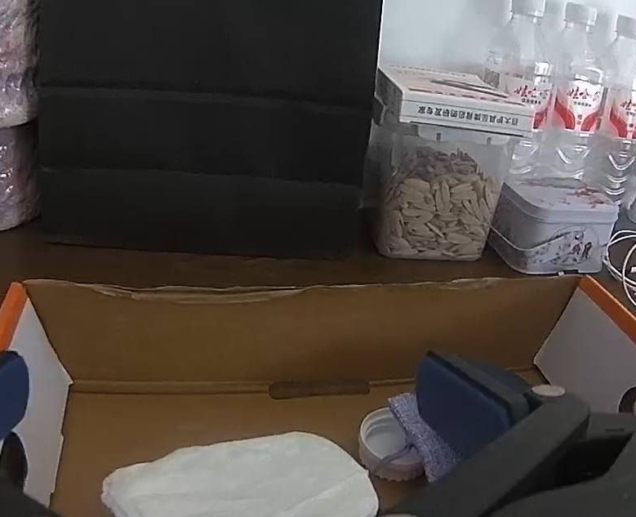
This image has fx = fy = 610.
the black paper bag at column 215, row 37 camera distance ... 415 millimeters
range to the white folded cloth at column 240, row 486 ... 207 millimeters
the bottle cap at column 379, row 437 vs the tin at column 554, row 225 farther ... the tin
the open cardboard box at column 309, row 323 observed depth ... 324 millimeters
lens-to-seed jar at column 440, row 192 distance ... 482 millimeters
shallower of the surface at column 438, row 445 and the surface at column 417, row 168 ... the surface at column 438, row 445
